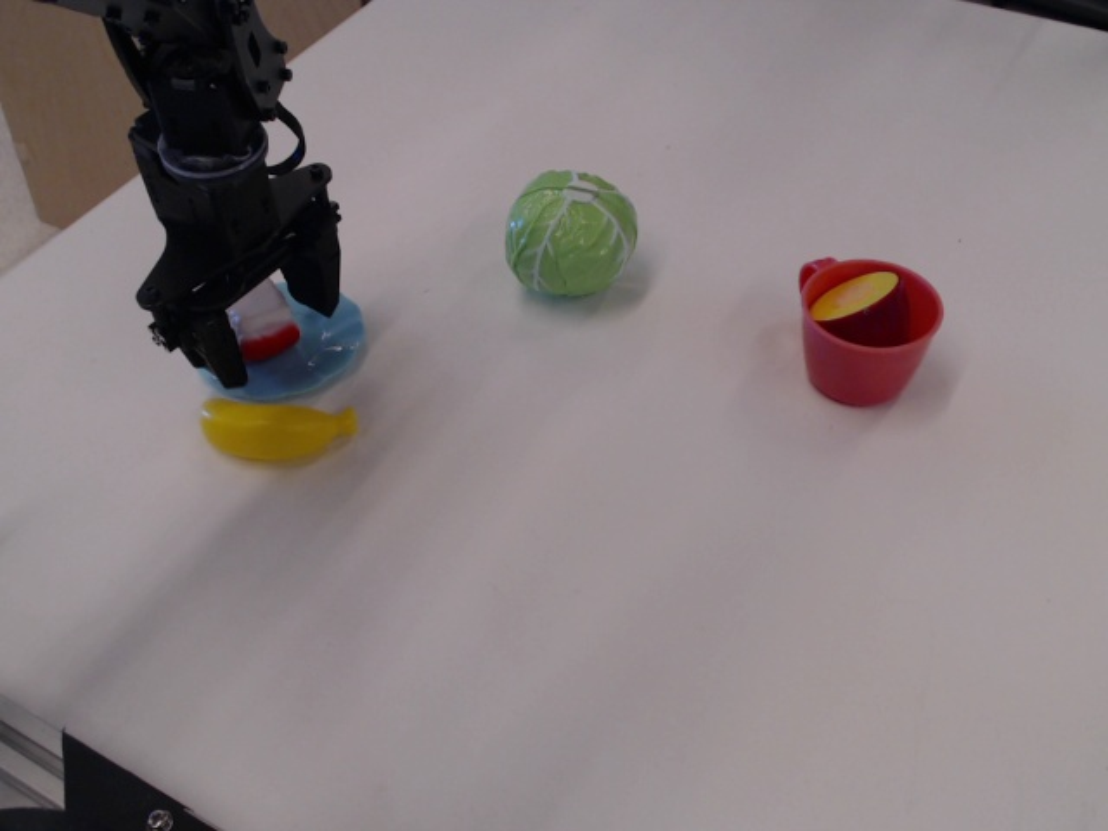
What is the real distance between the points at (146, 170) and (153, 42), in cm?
5.4
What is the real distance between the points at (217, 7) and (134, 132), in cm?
8.4
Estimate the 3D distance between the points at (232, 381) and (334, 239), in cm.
7.7
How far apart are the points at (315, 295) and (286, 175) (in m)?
0.06
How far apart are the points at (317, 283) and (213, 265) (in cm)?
6.6
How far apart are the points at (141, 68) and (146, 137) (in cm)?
3.4
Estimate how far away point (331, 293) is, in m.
0.49
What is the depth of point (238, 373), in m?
0.46
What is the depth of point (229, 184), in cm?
40.1
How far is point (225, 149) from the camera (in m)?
0.39
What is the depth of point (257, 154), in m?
0.40
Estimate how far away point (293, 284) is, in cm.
49.7
